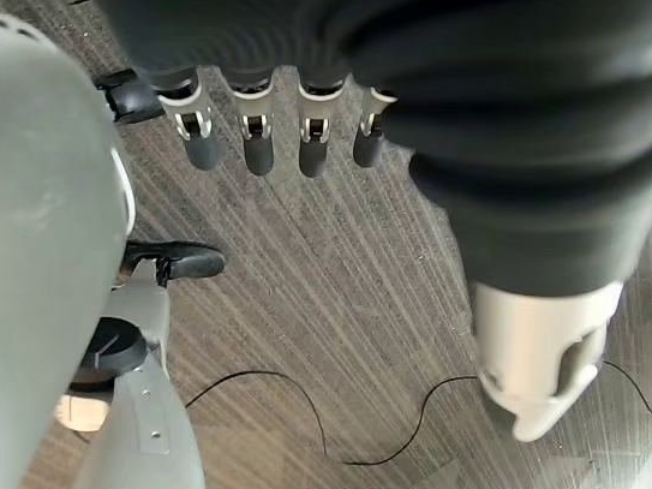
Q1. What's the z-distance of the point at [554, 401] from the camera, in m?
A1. roughly 0.099 metres

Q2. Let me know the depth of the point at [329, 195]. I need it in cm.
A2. roughly 73.9 centimetres

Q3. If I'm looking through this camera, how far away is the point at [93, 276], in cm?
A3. roughly 16.0 centimetres

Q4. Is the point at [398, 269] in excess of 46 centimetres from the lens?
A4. yes

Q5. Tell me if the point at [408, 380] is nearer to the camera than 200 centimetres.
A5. yes

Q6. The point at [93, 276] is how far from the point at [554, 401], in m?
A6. roughly 0.174 metres

